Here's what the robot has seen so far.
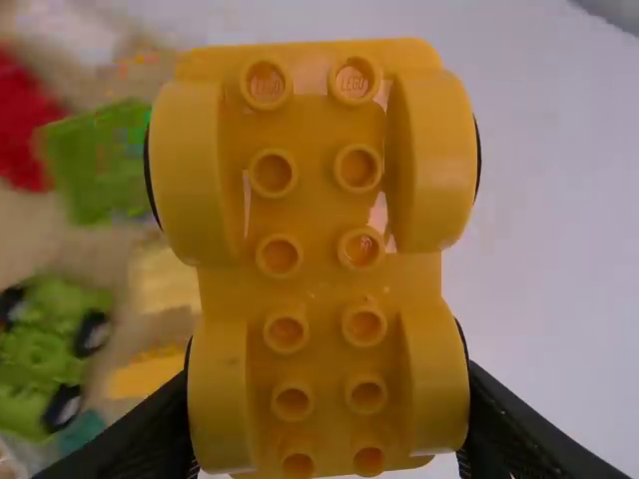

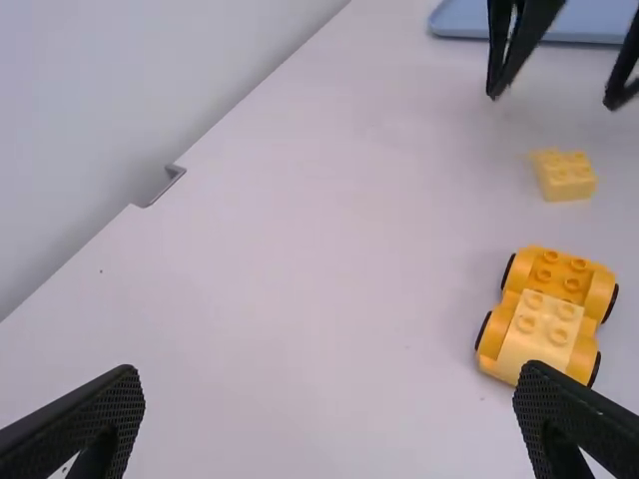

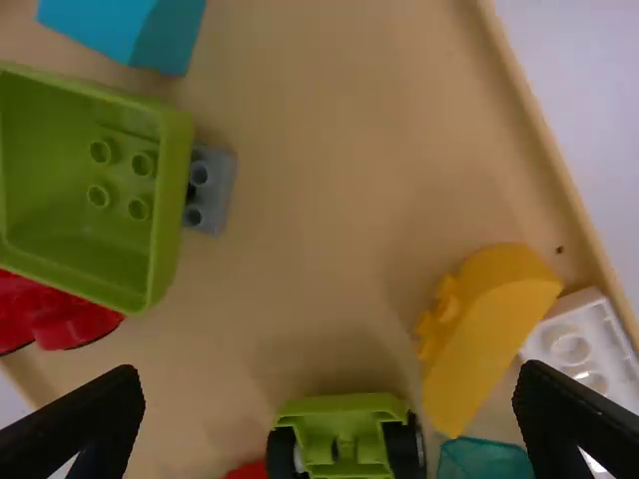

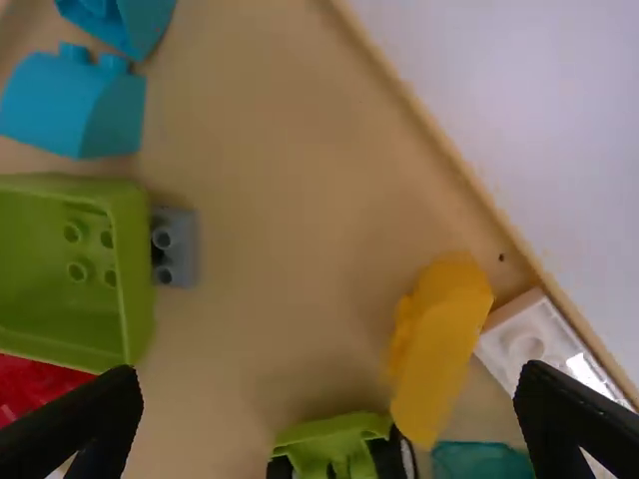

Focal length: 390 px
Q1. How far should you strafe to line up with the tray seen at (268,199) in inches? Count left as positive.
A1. +0.9

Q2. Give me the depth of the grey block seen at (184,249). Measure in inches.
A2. 6.4

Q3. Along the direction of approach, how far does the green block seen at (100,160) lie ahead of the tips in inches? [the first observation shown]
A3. 5.9

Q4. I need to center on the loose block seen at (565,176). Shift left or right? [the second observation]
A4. right

